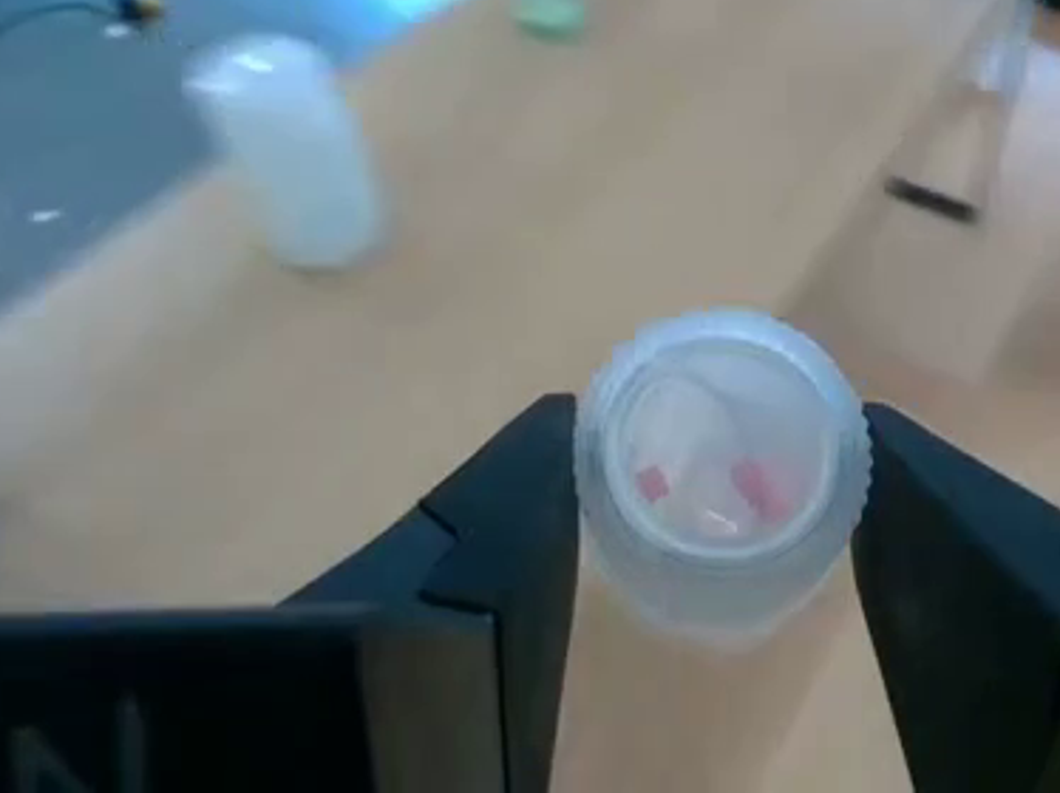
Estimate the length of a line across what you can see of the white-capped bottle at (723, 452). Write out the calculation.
Actual size ≈ 3.6 cm
Opposite edges: (708, 635), (735, 313)
Size in the image = √((735 − 708)² + (635 − 313)²) = 323 px
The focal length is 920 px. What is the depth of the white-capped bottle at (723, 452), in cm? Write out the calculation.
Depth = focal length × actual size / size in the image = 920 × 3.6 / 323 = 10.3 cm
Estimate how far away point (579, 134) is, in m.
0.307
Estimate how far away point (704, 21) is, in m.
0.349
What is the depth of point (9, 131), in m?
1.992
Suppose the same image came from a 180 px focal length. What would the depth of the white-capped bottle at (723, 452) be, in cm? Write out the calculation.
Depth = focal length × actual size / size in the image = 180 × 3.6 / 323 = 2.0 cm
